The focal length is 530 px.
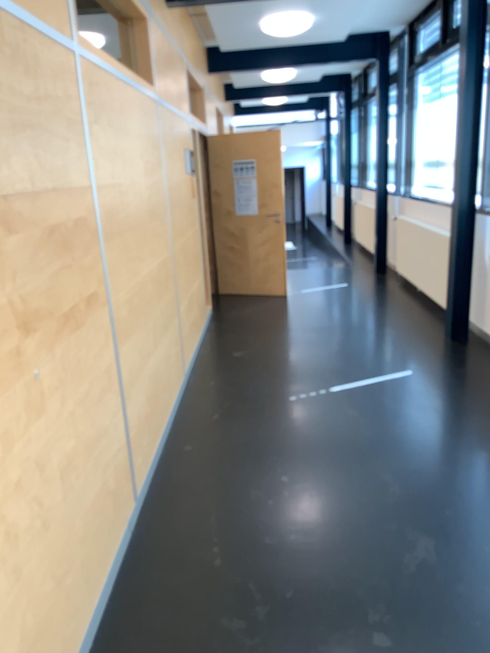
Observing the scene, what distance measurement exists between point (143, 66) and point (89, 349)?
2.40 meters

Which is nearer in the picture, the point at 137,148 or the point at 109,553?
the point at 109,553

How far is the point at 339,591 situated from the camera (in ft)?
6.64

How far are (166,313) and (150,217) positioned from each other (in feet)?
2.18

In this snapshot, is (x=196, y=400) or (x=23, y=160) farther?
(x=196, y=400)

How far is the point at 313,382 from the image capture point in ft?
13.0

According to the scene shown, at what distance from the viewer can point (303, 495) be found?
8.64 ft

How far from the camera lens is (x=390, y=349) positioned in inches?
178

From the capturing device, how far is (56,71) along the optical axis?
5.91ft

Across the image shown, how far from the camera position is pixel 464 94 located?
4.21 m

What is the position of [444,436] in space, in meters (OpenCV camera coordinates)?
(1.16, 0.68, 3.08)

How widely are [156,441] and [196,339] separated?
171 cm

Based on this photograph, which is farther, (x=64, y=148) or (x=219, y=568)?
(x=219, y=568)

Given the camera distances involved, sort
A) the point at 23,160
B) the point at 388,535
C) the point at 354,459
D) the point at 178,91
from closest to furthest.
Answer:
the point at 23,160 → the point at 388,535 → the point at 354,459 → the point at 178,91

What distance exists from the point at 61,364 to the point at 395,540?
1570 mm

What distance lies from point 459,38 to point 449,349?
2.50m

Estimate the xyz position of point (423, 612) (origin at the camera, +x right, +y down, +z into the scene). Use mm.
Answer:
(647, 1054, 1915)

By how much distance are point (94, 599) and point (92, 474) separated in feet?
1.44

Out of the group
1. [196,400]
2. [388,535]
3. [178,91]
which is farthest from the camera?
[178,91]

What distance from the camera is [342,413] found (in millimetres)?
3453

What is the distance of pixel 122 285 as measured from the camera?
2.51 meters

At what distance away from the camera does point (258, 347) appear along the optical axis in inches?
187

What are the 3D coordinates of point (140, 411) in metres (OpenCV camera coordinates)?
(-0.53, 0.47, 2.73)
